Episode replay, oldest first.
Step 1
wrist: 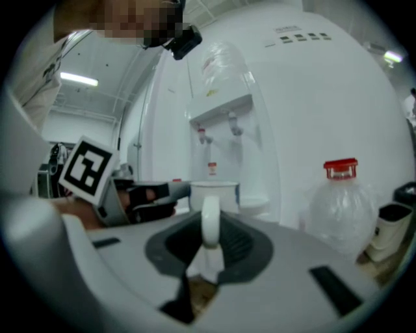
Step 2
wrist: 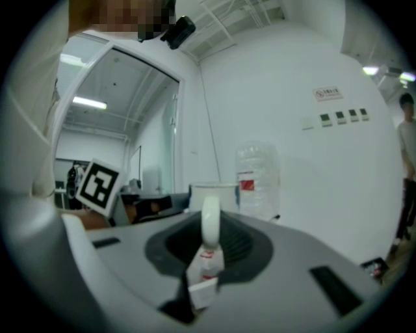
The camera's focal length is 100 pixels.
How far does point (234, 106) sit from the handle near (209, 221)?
38.0 inches
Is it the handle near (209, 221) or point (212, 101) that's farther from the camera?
point (212, 101)
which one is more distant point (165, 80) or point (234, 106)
point (165, 80)
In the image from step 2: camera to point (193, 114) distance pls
41.5 inches
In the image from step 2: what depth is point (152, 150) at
76.3 inches
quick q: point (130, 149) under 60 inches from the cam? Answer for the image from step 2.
no
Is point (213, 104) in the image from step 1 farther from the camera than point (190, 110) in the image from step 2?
no
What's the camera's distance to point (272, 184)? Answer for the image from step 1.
8.0 inches
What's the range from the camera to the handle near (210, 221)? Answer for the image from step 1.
3.5 inches
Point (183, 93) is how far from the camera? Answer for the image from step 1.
32.0 inches
